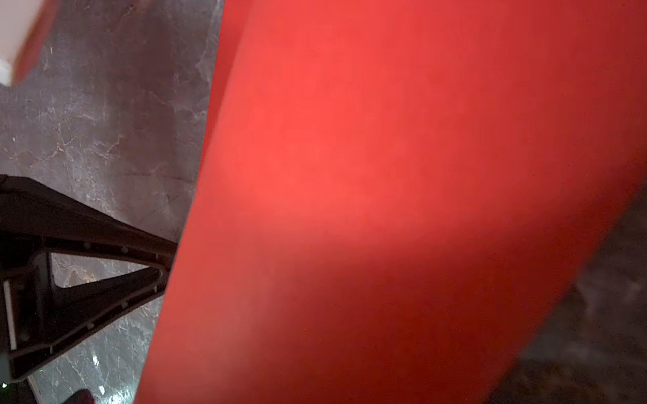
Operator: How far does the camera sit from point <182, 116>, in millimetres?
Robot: 160
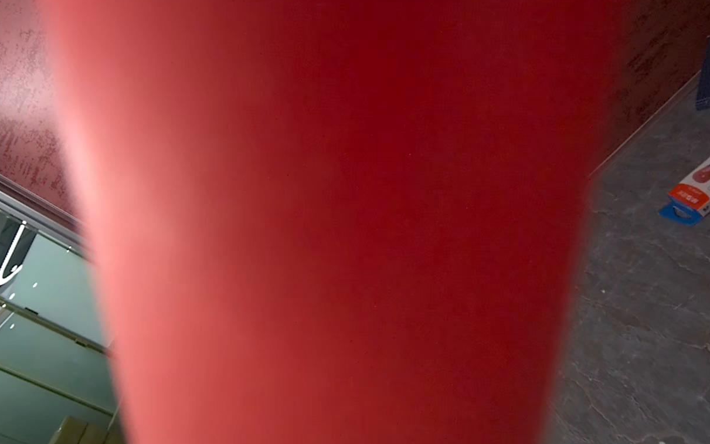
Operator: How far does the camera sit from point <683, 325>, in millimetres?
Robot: 468
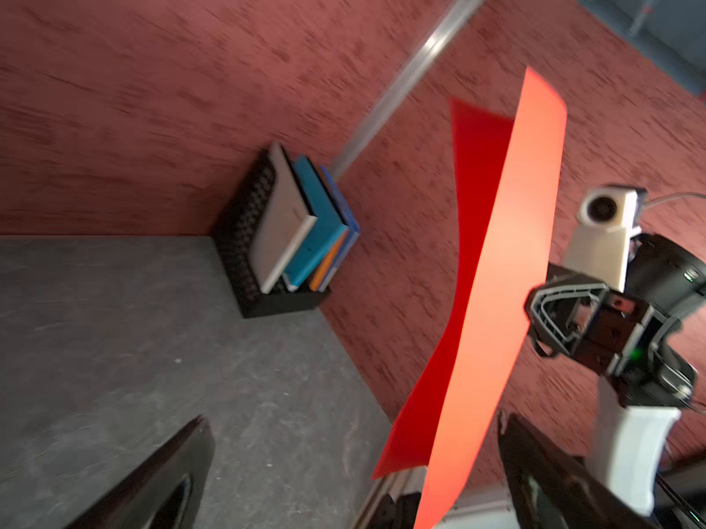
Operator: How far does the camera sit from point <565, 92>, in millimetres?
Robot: 645
